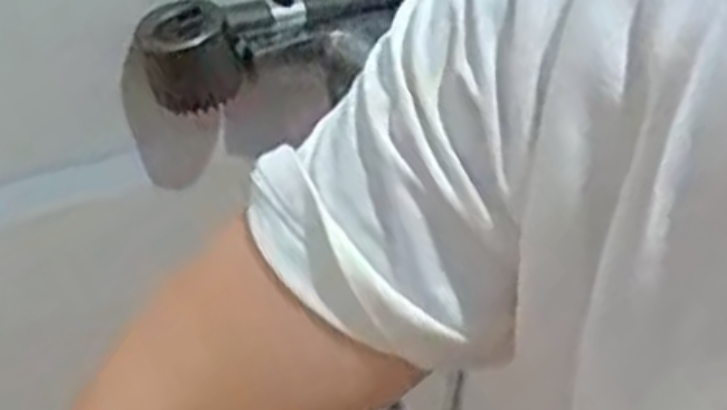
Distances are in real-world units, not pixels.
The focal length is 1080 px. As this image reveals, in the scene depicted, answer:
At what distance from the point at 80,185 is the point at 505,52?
794 mm

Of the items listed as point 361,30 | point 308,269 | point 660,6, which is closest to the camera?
point 660,6

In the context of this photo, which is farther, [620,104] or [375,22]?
[375,22]

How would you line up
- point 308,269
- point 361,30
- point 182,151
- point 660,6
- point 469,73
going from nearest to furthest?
point 660,6
point 469,73
point 308,269
point 361,30
point 182,151

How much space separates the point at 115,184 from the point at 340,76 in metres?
0.286

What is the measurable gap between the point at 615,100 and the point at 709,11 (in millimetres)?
31

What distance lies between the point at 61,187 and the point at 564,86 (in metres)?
0.797

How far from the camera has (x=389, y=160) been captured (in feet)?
1.009

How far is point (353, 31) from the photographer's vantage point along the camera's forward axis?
89.5 centimetres

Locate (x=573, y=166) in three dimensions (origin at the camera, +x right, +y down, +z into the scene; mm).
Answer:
(55, -10, 282)

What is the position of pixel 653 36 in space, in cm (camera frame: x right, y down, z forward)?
(7.0, -4.1, 26.4)

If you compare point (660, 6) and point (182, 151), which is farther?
point (182, 151)

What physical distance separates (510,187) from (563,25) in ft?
0.151

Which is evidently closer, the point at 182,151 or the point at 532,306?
the point at 532,306

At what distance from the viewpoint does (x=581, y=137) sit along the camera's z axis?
0.916 feet

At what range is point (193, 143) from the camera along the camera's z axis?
994mm

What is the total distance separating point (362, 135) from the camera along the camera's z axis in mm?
316

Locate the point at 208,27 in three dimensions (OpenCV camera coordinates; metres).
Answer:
(-0.120, -0.138, 0.837)

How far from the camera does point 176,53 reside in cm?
81.4

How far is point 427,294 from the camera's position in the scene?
31.7 cm

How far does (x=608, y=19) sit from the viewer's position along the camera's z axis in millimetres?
272

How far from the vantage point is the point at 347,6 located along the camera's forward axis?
892mm
